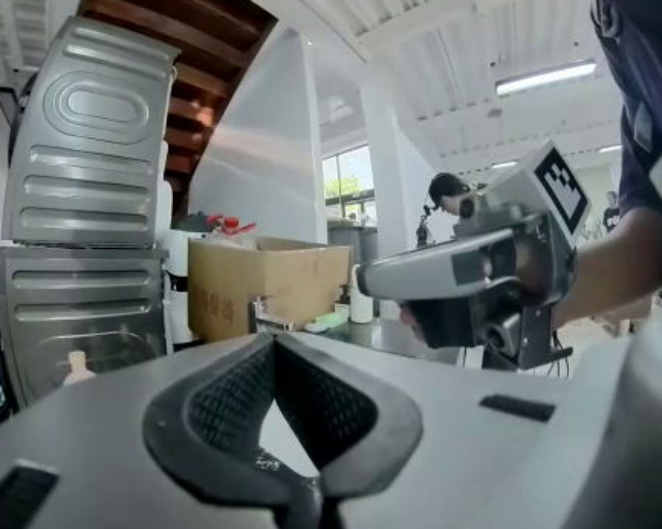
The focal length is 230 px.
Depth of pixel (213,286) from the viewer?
804 millimeters.
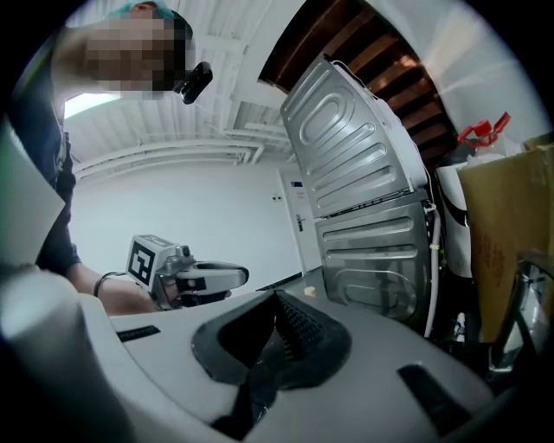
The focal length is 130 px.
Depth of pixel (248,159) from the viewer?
2119 millimeters.
